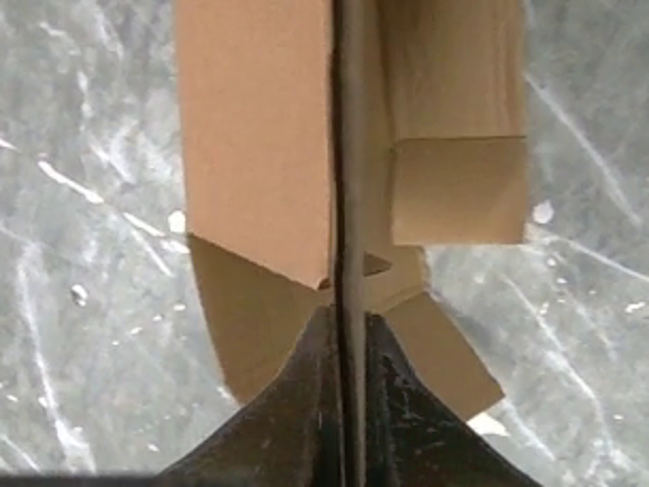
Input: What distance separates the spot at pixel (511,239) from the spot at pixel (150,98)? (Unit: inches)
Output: about 5.8 inches
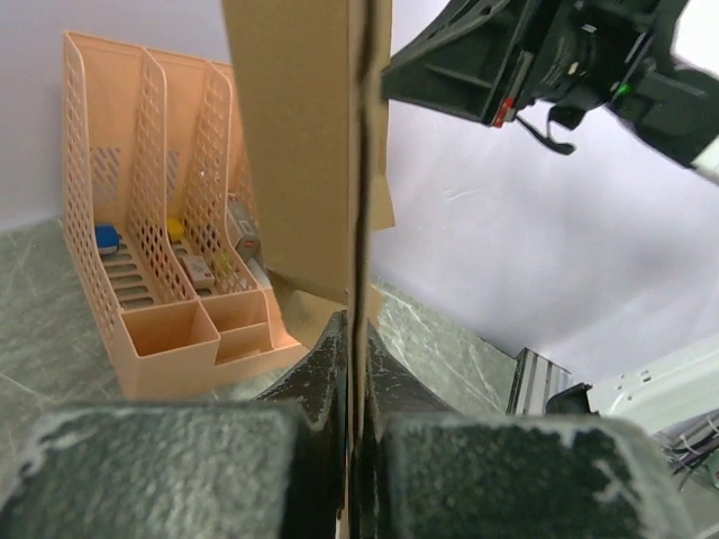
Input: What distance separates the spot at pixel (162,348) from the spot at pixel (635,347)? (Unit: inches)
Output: about 28.8 inches
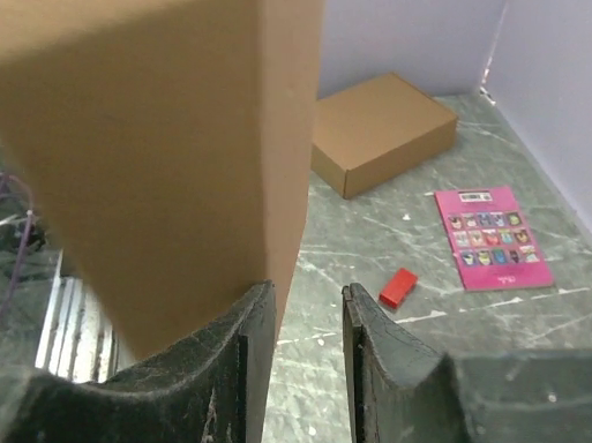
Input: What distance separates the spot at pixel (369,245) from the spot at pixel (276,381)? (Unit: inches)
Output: about 9.9 inches
